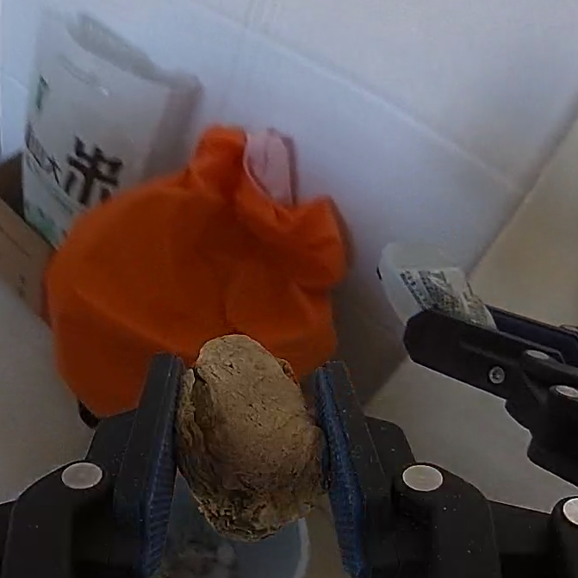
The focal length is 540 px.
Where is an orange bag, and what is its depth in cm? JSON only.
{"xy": [184, 260], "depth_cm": 63.7}
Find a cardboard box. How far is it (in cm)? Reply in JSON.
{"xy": [12, 248], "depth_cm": 89.3}
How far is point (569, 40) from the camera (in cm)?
42.3
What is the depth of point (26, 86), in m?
0.943
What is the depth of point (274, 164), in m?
0.651
